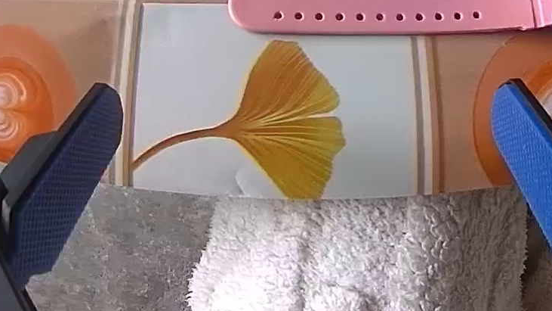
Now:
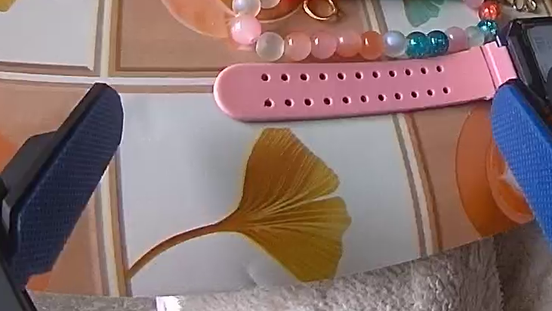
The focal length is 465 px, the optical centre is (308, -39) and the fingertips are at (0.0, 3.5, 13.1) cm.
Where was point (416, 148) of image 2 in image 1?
[432, 74]
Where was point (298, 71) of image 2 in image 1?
out of view
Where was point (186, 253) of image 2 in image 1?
[183, 152]
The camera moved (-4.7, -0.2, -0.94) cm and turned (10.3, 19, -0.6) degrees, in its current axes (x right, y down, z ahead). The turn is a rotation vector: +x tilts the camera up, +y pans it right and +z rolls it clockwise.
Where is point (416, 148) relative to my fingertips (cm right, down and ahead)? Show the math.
Match in image 1: (432, 74)
Lens distortion: significant, but it mostly cancels in the depth
Corrected for the turn = (432, 74) rotated by (-10.3, -19, 0.6) degrees = (276, 163)
Disparity in x = 276 - 416 = -140 px
Pixels from centre = 276 - 308 = -32 px
Depth = (focal length * move right - pixels from centre * move ahead) / disparity = (465 * (-4.7) - (-32) * (-0.94)) / (-140) = (-2185.5 - 30.08) / (-140) = -2215.58 / (-140) = 15.8 cm
Right of the camera: about 4.0 cm
Down from the camera: about 6.9 cm
Offset = (right, down, depth) - fingertips = (4.0, 6.9, 15.8) - (0.0, 3.5, 13.1) = (4.0, 3.4, 2.7) cm
Is that point where the fingertips would close? no
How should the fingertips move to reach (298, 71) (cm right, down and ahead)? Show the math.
Match in image 1: out of view, so can't triangulate
Depth: about 16.0 cm
Right of the camera = (x - centre x) * depth / focal length = (298 - 308) * 16.0 / 465 = -0.3 cm
Down from the camera = (y - centre y) * depth / focal length = (71 - (-39)) * 16.0 / 465 = 3.8 cm
Offset = (right, down, depth) - fingertips = (-0.3, 3.8, 16.0) - (0.0, 3.5, 13.1) = (-0.3, 0.3, 2.9) cm
Is that point where the fingertips would close? no
